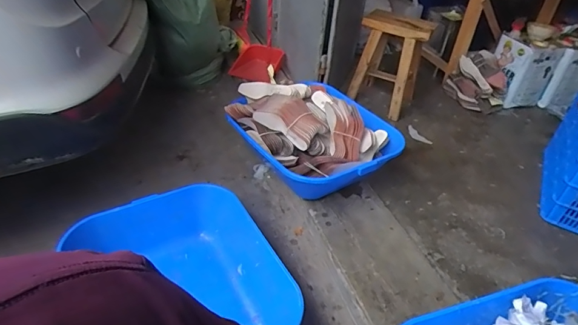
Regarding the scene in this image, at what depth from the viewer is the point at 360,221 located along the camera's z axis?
132.1 cm

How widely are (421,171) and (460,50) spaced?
958 millimetres

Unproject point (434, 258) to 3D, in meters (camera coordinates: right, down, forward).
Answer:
(0.480, 0.318, 1.283)

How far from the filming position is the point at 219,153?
1.735 metres

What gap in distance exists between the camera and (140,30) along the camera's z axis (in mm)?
1552

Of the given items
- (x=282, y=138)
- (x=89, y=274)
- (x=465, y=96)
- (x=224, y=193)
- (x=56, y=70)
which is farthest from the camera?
(x=465, y=96)

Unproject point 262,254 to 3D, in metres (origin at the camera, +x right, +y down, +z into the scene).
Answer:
(-0.076, 0.265, 1.118)

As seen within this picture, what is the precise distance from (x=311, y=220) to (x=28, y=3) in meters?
0.982

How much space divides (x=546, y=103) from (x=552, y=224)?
1.081 metres

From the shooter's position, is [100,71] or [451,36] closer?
[100,71]

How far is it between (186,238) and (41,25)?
0.734 meters

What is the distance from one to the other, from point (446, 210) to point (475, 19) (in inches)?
48.15

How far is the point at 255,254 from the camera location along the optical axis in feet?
3.694

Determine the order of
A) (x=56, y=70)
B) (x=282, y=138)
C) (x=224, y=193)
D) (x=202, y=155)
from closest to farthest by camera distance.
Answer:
(x=56, y=70) < (x=224, y=193) < (x=282, y=138) < (x=202, y=155)

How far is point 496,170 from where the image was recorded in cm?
169.0

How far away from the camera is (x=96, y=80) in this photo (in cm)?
103.8

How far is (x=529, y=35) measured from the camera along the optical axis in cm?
213.3

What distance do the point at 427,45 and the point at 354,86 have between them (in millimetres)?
687

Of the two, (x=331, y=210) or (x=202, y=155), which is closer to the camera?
(x=331, y=210)

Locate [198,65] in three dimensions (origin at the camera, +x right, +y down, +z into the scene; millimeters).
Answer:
(-484, -516, 2073)

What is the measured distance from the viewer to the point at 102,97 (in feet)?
3.511

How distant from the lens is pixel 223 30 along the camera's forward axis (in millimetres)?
2311
